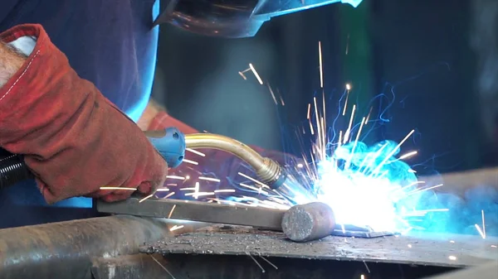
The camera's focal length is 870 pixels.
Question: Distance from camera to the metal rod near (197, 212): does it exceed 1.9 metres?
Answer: no

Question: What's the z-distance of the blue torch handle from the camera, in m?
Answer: 1.15

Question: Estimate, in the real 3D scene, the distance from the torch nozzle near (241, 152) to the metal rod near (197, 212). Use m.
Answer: 0.15

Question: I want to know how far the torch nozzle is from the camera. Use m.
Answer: 1.21

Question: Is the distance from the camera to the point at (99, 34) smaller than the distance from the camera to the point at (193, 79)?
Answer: yes

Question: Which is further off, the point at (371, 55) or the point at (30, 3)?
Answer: point at (371, 55)

